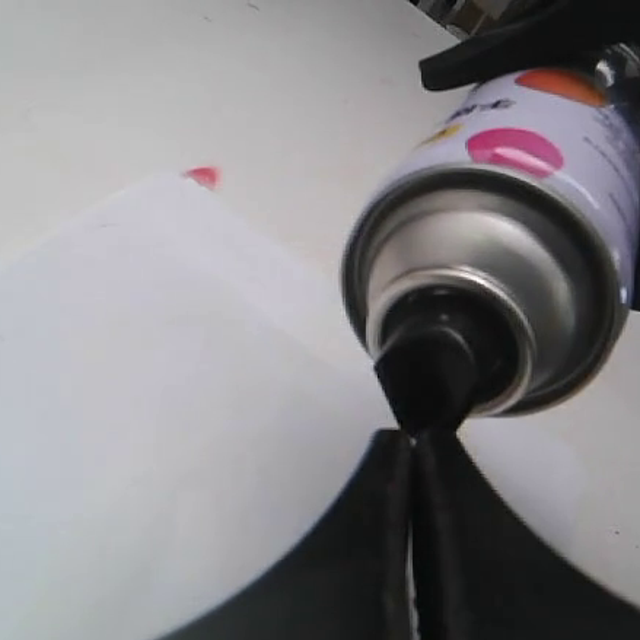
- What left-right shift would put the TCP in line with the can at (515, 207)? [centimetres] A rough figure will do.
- right 2 centimetres
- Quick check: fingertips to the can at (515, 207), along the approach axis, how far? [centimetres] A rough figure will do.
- about 4 centimetres
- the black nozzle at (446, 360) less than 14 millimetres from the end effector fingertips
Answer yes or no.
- no
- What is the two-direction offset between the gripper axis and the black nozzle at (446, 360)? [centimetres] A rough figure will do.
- right 1 centimetre / up 2 centimetres
